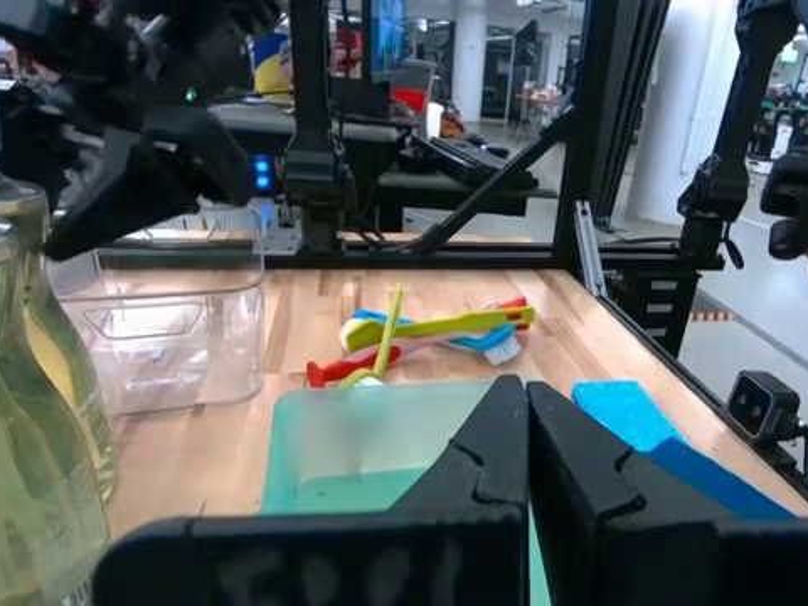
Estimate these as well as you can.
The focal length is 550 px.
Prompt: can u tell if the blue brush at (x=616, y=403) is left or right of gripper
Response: right

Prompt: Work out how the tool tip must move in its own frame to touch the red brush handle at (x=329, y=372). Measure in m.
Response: 0.149 meters left, 0.168 meters down and 0.346 meters forward

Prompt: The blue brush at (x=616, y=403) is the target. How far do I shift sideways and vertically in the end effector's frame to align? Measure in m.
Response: 0.107 meters right and 0.184 meters down

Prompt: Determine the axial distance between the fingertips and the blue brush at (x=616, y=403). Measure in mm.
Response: 320 millimeters

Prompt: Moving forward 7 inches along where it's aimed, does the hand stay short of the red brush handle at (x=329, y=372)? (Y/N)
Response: Y

